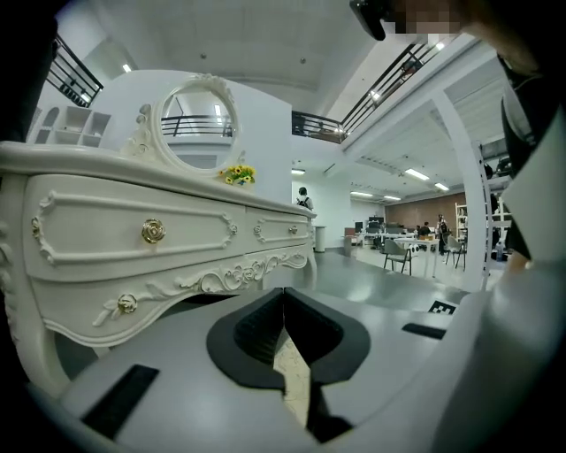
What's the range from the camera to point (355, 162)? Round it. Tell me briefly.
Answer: Measured from the camera, point (355, 162) is 306 centimetres away.
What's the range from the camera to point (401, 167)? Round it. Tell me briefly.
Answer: Measured from the camera, point (401, 167) is 323 centimetres away.
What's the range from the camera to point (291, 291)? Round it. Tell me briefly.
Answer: Measured from the camera, point (291, 291) is 10 centimetres away.
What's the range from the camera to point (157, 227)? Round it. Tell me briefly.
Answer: Measured from the camera, point (157, 227) is 14 centimetres away.
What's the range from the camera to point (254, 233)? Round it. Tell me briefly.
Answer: Measured from the camera, point (254, 233) is 35 centimetres away.
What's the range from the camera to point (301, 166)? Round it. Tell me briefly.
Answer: Measured from the camera, point (301, 166) is 385 centimetres away.
